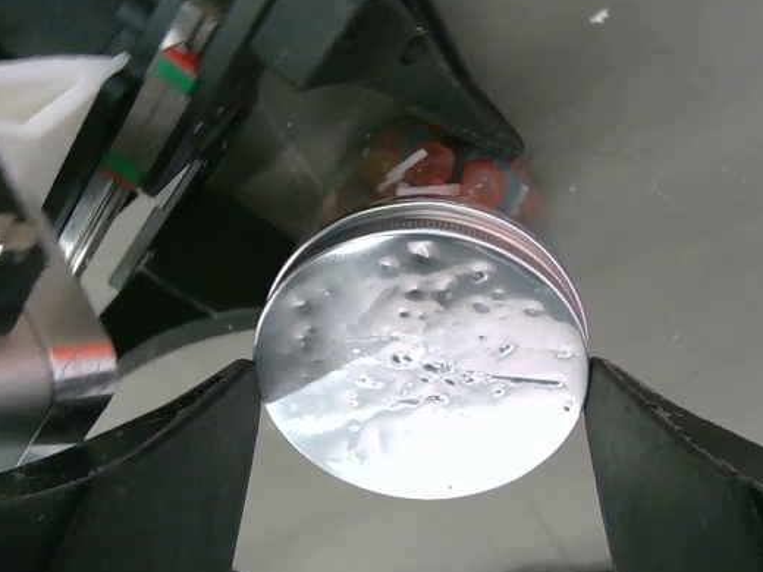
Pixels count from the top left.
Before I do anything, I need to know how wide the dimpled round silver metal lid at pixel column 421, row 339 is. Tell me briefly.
Around 80 mm across.
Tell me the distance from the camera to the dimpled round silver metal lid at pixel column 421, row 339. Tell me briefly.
Approximately 136 mm.
